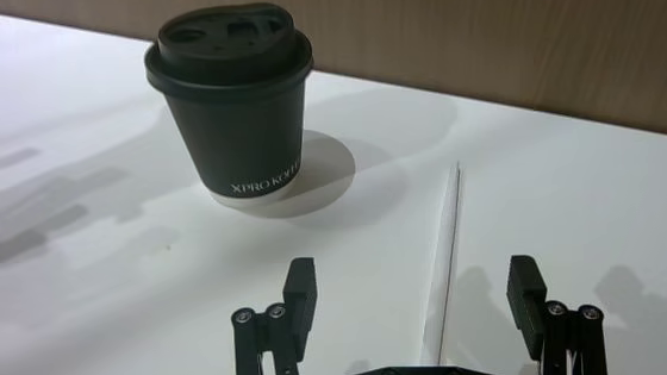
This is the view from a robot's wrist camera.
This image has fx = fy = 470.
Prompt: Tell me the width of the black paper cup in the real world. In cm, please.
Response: 8.1

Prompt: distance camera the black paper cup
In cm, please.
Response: 22.8

